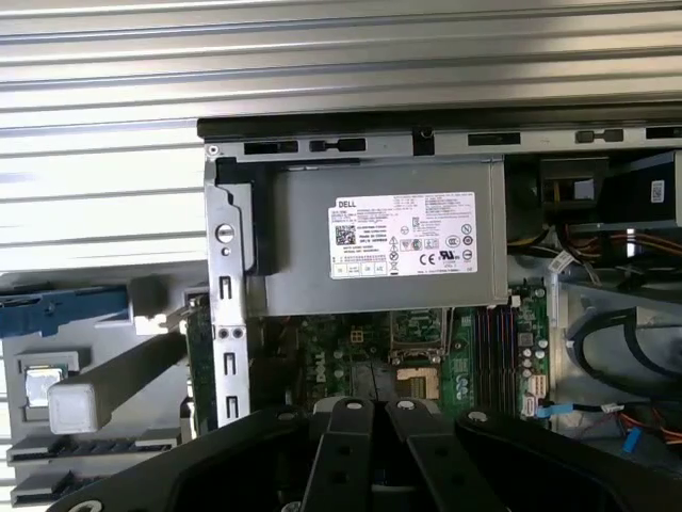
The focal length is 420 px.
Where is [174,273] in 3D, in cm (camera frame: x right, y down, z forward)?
(-14.9, 1.1, 37.4)

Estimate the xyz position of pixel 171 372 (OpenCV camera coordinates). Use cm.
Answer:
(-15.3, 10.0, 37.4)

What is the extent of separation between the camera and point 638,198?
251 mm

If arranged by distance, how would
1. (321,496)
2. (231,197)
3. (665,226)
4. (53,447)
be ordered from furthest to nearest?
(53,447), (665,226), (231,197), (321,496)

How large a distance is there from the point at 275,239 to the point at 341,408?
121mm

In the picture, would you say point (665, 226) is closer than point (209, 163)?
No

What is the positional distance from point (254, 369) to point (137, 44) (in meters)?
0.314

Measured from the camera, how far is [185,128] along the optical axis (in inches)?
14.60

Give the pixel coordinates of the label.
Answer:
(402, 235)

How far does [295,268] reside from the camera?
0.730 feet

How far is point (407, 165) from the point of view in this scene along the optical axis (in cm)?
22.1

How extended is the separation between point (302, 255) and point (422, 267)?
2.52 inches

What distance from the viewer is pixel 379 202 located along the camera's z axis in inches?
8.73

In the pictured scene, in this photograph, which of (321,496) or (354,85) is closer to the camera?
(321,496)

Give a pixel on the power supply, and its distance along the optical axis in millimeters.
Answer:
[305, 252], 222 millimeters

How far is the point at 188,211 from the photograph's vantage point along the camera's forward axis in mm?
375

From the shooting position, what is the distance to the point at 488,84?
0.369 meters

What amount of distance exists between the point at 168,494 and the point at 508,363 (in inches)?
13.39

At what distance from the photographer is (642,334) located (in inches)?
15.15
